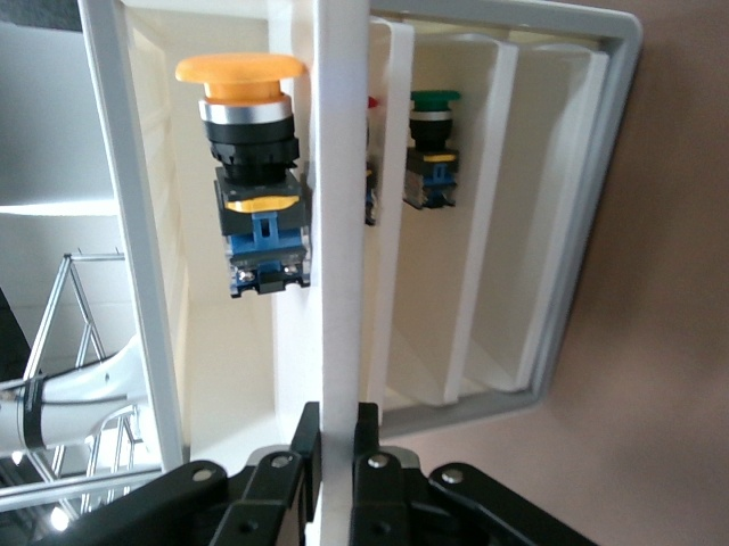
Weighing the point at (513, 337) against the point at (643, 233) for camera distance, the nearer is the point at (643, 233).
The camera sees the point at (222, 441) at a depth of 12.0 inches.
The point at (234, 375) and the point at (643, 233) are 12.3 inches apart.
